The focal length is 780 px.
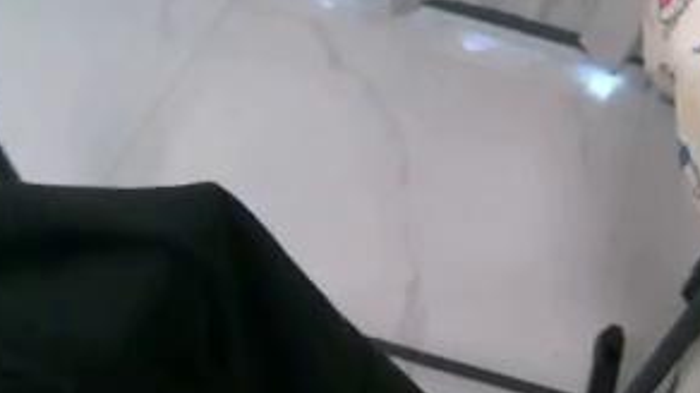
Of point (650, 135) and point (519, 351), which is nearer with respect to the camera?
point (519, 351)

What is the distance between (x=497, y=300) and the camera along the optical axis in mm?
1187

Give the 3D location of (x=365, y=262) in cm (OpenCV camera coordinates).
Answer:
(2.7, 10.4, 123.1)

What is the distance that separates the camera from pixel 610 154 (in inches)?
53.16

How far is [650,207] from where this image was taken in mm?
1282

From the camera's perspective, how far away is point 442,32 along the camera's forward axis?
59.89 inches

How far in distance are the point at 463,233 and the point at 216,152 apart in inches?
17.22

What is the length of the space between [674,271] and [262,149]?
2.351 ft

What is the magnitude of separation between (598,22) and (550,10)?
10.7 centimetres

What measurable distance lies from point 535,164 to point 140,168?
0.664 meters

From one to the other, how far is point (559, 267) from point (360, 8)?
2.186ft

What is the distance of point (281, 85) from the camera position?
1.441 m

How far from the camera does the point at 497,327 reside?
3.812 ft

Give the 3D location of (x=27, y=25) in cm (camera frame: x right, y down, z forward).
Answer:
(-57.9, -31.0, 151.8)

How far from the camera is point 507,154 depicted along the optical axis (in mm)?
1354

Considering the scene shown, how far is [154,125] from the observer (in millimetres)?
1388

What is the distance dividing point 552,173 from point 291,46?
1.782 ft

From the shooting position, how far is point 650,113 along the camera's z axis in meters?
1.397

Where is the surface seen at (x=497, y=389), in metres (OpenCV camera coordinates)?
(0.215, 0.281, 1.106)
